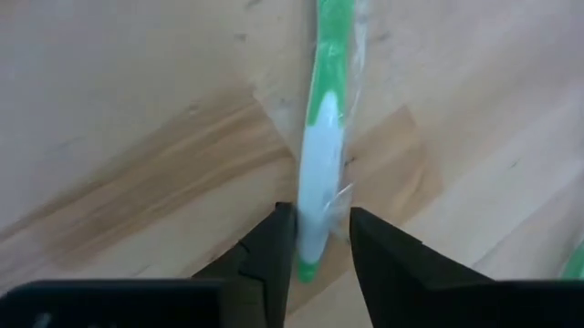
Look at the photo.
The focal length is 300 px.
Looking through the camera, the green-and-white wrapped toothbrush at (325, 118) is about 10.1 cm away.
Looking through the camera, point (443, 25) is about 11.4 cm away.
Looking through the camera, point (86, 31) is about 8.4 cm away.
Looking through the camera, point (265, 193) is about 10.8 cm away.
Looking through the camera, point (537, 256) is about 15.3 cm away.
